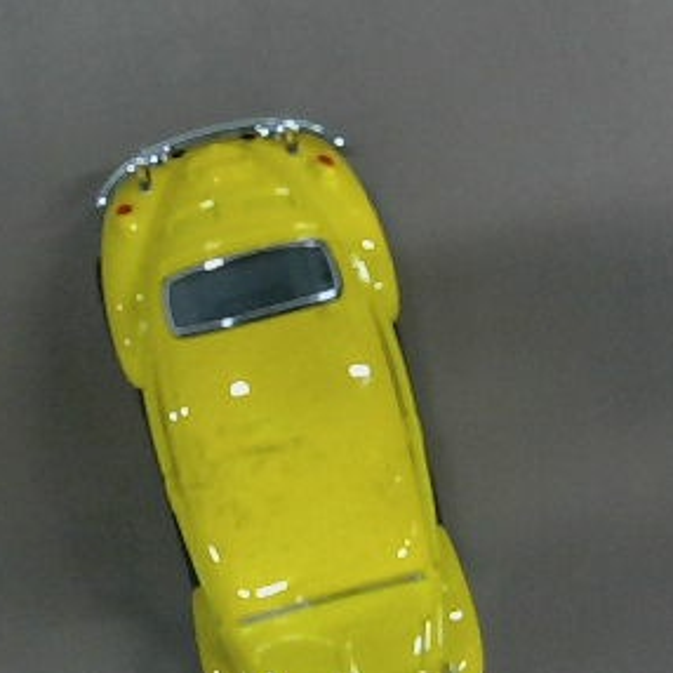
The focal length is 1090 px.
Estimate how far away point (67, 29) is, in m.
0.173
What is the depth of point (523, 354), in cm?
18.6
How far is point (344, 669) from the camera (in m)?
0.168
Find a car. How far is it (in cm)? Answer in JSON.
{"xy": [248, 285], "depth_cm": 16.2}
